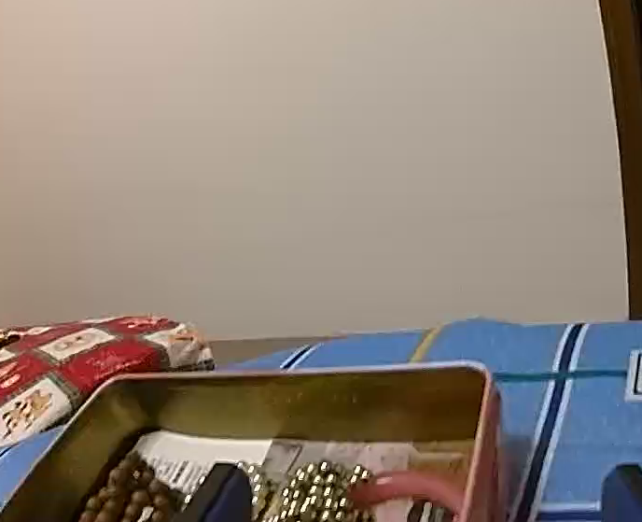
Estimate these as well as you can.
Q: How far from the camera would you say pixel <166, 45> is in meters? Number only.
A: 1.32
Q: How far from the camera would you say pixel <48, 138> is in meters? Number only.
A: 1.59
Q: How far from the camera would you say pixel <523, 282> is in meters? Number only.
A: 1.21
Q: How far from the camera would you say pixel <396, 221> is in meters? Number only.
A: 1.27
